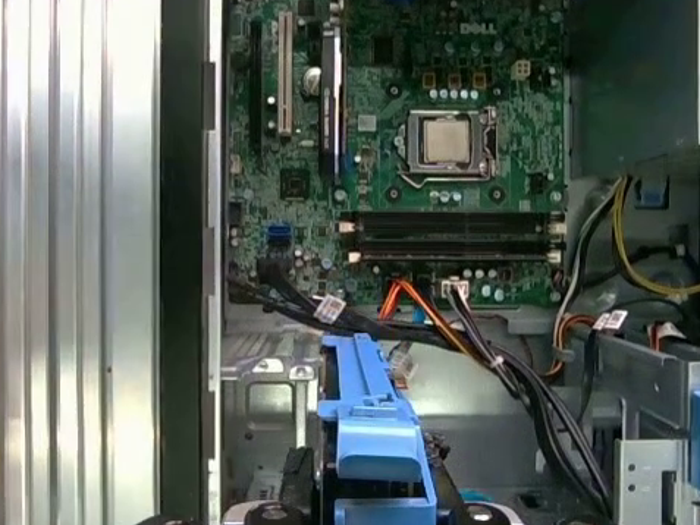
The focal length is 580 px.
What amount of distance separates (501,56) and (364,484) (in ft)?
1.207

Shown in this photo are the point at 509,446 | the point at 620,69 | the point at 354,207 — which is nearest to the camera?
the point at 620,69

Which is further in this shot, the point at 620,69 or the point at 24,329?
the point at 24,329

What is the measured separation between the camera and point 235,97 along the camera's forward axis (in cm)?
41.1

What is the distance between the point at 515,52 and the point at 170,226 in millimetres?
292

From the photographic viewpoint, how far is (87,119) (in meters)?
0.424

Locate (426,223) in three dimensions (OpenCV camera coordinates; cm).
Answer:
(5.4, -2.8, 41.5)

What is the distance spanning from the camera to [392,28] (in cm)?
41.6

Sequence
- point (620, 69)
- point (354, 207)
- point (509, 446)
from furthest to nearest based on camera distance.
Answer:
point (509, 446)
point (354, 207)
point (620, 69)

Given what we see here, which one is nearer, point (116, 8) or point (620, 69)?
point (620, 69)

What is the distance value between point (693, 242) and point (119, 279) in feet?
1.415

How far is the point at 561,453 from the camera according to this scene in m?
0.328

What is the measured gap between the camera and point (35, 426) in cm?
43.1

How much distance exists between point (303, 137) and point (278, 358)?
0.177 m

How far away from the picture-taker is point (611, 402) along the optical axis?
17.21 inches

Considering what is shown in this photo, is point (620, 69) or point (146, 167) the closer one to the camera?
point (620, 69)

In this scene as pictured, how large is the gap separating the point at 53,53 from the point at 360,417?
40.8cm

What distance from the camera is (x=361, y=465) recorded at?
128mm

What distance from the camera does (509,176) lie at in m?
0.424

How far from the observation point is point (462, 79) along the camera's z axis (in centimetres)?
41.9

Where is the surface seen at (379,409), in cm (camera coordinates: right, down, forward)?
(0.7, 3.7, 14.8)

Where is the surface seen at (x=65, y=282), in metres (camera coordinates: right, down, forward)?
(-0.214, 0.015, 0.429)

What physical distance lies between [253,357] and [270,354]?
0.52 inches
